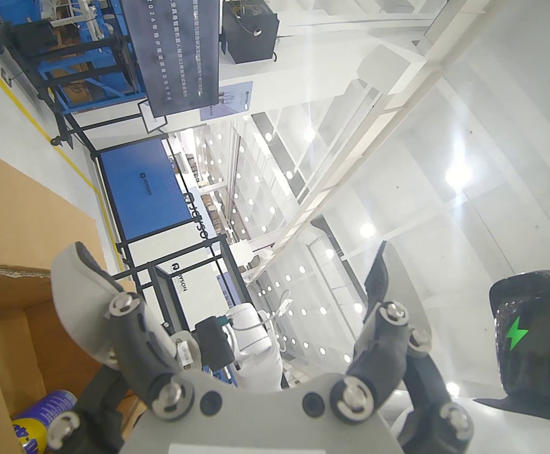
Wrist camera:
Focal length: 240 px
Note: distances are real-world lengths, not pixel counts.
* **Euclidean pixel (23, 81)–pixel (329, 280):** 623.7 centimetres.
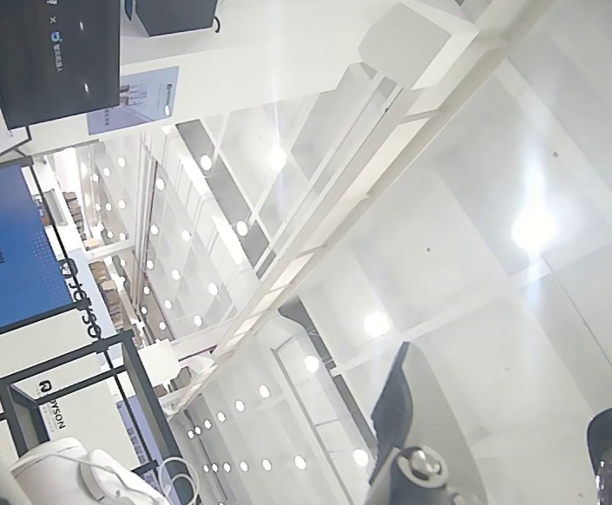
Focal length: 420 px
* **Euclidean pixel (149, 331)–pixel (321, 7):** 430.5 centimetres.
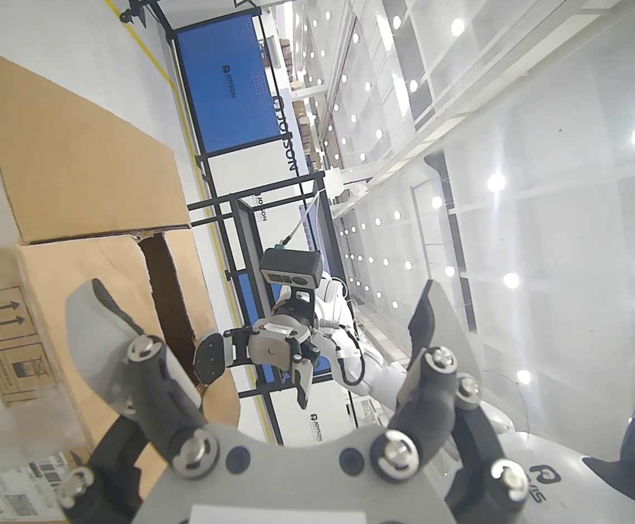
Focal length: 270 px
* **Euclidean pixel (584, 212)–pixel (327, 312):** 491.8 centimetres.
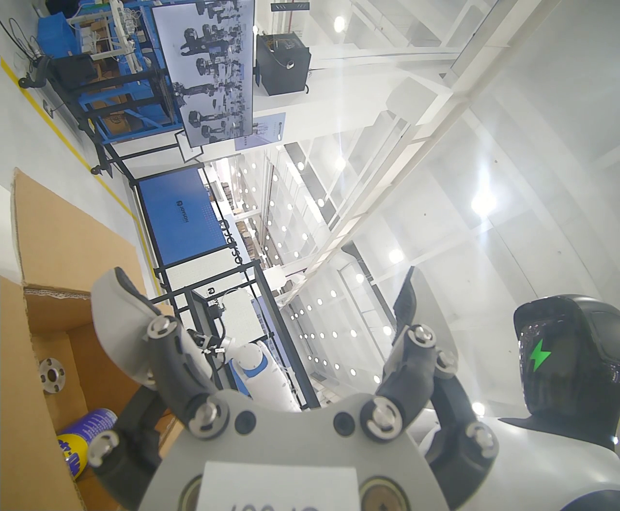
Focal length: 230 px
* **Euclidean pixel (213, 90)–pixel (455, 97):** 413.8 centimetres.
